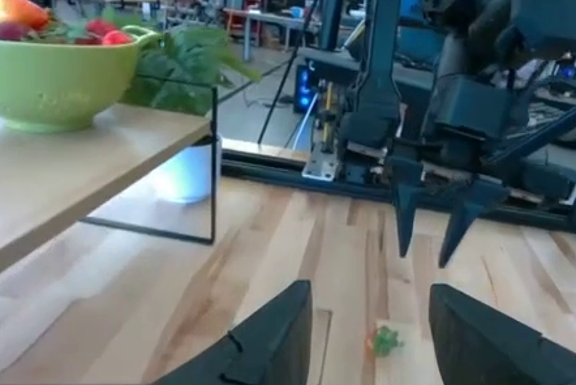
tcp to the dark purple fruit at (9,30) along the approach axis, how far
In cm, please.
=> 26.2 centimetres.
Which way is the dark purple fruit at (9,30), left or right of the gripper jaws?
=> Left.
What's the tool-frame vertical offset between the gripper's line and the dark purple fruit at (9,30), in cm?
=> 8.7 centimetres up.
